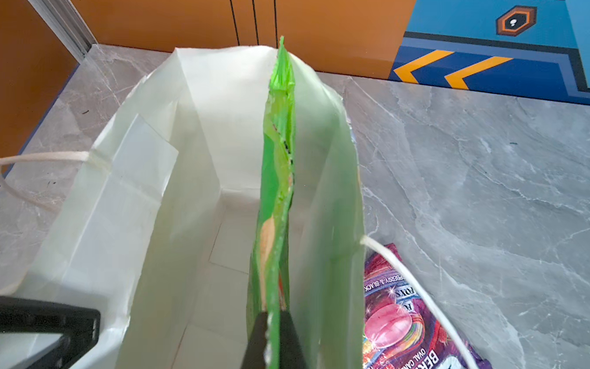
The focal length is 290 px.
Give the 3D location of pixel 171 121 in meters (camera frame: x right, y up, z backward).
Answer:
(-0.084, 0.040, -0.192)

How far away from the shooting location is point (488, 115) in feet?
1.583

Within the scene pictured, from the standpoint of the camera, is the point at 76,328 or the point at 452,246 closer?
the point at 76,328

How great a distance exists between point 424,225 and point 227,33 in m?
0.431

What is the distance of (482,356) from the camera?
0.358 metres

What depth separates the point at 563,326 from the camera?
14.63 inches

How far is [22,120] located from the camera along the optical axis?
0.483 metres

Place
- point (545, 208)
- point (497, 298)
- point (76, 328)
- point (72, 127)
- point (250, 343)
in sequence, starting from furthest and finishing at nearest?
point (72, 127)
point (545, 208)
point (497, 298)
point (76, 328)
point (250, 343)

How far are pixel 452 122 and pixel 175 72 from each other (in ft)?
1.434

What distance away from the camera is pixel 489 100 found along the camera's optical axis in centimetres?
49.5

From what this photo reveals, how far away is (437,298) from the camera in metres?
0.380

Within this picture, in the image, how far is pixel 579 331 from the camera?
37.0 centimetres

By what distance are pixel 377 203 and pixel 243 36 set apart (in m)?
0.350

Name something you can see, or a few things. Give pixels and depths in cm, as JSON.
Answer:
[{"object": "paper bag", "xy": [144, 222], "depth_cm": 16.6}]

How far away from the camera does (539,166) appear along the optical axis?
1.472ft

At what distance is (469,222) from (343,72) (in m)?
0.303

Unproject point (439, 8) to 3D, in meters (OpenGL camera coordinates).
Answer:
(0.201, 0.231, -0.410)

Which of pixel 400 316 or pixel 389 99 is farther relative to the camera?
pixel 389 99
